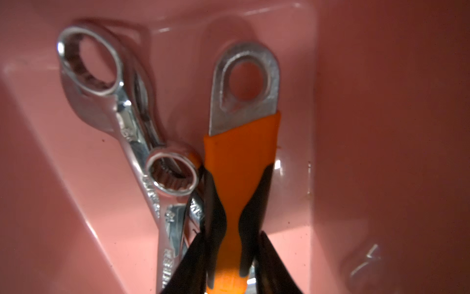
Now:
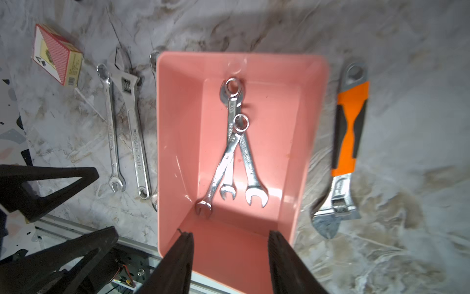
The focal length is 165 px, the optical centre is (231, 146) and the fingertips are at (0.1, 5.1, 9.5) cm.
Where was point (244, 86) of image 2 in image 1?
[139, 51]
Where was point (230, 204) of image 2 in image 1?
out of view
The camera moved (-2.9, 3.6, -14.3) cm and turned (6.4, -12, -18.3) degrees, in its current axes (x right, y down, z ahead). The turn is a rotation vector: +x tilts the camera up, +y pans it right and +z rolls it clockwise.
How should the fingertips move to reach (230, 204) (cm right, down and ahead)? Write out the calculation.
Same point in image 1: out of view, so can't triangulate
Depth: about 25.9 cm
Right of the camera: about -0.2 cm
Down from the camera: about 8.5 cm
Offset = (right, down, depth) - fingertips = (-0.2, 8.5, 25.9) - (0.1, 5.1, 9.5) = (-0.3, 3.4, 16.4) cm
Is that point where the fingertips would close? no
